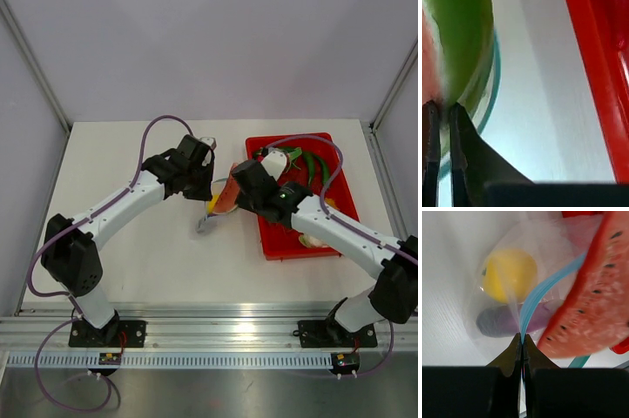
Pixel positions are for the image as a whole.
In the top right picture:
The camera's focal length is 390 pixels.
**Question:** What distance separates the spot at (453, 107) from the camera? Roughly is fine. Write numbers in words.
**Answer:** fourteen centimetres

**Question:** From the camera's point of view, which is nearer: the spot at (489, 162) or the spot at (578, 173)?
**Answer:** the spot at (489, 162)

**Question:** What depth does the camera see the spot at (473, 55) at? Roughly is fine. Write numbers in words.
**Answer:** fourteen centimetres

**Question:** which one is more distant the spot at (541, 41) or the spot at (479, 61)
**Answer:** the spot at (541, 41)

**Question:** What depth would a depth sensor at the camera report for the spot at (423, 88)? Roughly is fine. Write numbers in words.
**Answer:** fourteen centimetres

